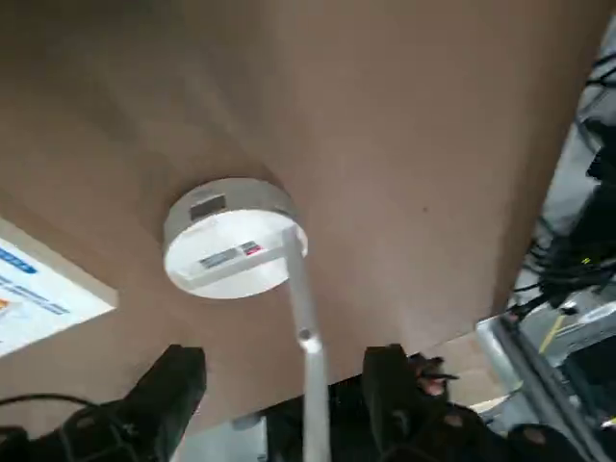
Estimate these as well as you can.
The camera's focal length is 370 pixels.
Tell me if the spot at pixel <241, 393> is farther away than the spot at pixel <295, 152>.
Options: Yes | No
Yes
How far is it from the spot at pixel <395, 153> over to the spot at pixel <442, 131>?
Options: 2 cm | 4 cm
4 cm
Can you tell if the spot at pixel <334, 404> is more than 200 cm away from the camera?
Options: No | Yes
No
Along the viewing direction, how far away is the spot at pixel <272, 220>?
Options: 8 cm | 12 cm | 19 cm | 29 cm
29 cm
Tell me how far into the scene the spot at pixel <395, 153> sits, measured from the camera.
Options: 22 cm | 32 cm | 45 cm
32 cm
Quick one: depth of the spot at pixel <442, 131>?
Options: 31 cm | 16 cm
31 cm
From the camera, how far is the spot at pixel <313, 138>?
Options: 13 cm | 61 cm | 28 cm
28 cm
